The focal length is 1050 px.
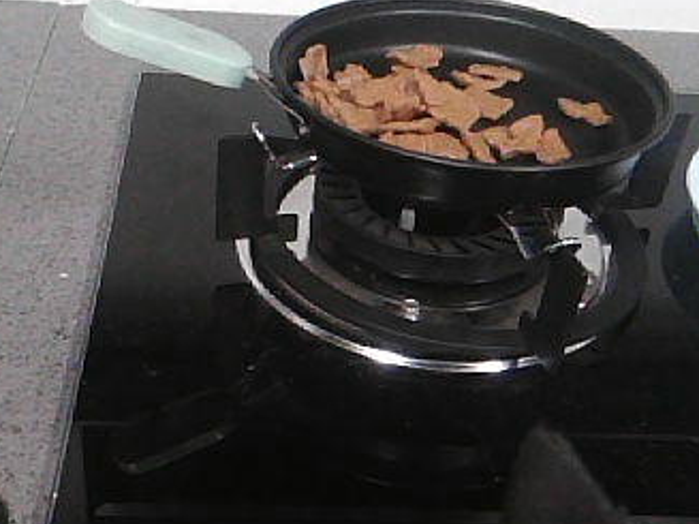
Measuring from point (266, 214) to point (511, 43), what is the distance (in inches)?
5.90

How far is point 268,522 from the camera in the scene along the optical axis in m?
0.35

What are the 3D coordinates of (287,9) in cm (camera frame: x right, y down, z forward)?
(-4.2, -16.9, 71.2)

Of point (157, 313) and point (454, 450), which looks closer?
point (454, 450)

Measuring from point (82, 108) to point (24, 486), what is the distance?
11.08 inches

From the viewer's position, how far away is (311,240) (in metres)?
0.46

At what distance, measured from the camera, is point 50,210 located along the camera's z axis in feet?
1.63

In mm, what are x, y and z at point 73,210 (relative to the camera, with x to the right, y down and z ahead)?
(-133, -25, 500)

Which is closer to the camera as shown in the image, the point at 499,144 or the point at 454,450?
the point at 454,450

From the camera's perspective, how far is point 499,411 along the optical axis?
40.5 centimetres

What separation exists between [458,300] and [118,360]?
0.14 meters

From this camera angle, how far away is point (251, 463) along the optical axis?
37.0 cm

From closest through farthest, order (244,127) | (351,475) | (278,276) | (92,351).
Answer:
(351,475) < (92,351) < (278,276) < (244,127)

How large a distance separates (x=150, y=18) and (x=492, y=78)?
17.2 cm

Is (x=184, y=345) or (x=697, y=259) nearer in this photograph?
(x=184, y=345)

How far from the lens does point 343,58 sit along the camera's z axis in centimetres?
48.8

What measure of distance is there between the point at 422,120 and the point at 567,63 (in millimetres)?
91

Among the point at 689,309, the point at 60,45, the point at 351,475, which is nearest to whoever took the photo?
the point at 351,475

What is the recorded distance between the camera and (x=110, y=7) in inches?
15.23

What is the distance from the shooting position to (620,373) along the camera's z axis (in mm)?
432

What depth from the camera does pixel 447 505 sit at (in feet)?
1.19

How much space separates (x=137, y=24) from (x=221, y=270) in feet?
0.40

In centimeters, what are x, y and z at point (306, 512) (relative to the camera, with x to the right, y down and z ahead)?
(-1.5, 8.5, 35.4)
